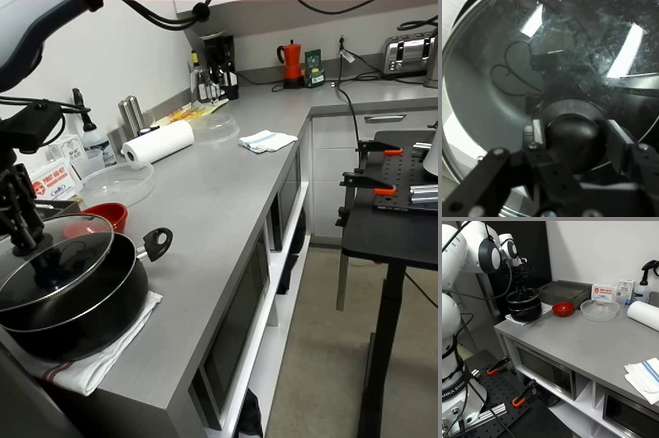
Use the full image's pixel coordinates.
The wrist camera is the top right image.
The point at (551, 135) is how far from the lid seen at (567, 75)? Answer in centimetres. 5 centimetres
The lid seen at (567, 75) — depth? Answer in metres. 0.18 metres
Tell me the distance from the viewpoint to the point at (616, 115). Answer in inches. 7 inches
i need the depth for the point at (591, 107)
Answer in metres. 0.16 metres
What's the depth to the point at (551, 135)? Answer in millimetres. 152 millimetres
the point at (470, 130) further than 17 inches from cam no
